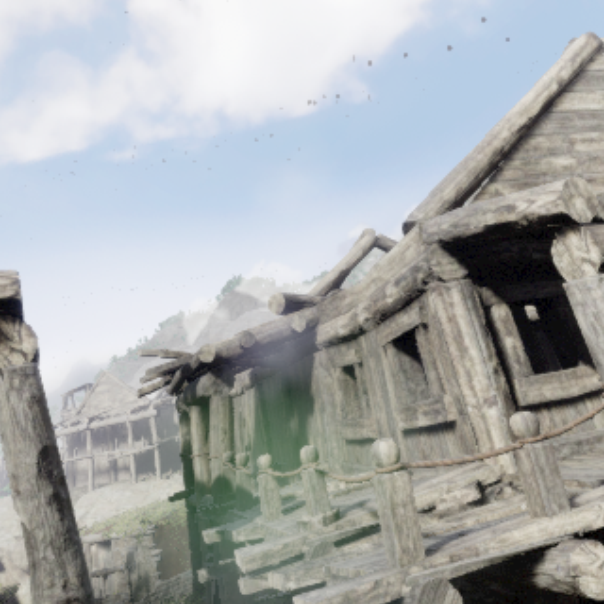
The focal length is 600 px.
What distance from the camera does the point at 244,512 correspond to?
873cm

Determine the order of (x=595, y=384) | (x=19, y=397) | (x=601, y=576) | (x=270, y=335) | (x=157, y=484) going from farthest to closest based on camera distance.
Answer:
(x=157, y=484), (x=270, y=335), (x=595, y=384), (x=19, y=397), (x=601, y=576)

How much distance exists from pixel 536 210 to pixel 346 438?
606 centimetres

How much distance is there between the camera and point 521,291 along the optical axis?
25.5 ft

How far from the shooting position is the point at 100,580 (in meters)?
29.3

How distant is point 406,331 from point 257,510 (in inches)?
127

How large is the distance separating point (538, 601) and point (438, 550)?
9.24ft

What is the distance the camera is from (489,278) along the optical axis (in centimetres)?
780

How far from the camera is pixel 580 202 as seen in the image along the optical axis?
219 inches

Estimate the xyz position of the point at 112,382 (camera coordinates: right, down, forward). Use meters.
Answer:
(-15.70, 6.46, 50.11)

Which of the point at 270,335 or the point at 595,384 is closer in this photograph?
the point at 595,384

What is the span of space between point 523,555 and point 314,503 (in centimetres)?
236

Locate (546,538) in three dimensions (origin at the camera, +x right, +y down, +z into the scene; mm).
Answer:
(1595, 1532, 4130)

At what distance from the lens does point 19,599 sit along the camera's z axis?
32.5 metres

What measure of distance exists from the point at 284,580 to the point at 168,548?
22986 mm

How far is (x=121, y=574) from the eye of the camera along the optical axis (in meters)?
27.4

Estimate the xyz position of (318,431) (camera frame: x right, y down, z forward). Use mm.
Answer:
(305, 2516, 12214)

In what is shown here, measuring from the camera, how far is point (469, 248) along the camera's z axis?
25.0ft

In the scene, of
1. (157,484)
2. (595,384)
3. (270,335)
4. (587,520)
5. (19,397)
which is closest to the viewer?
(587,520)

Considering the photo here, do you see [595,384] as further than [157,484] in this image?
No

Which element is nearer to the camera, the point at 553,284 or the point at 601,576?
the point at 601,576

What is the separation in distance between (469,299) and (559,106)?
424 centimetres

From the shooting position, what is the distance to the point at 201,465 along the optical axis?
12748mm
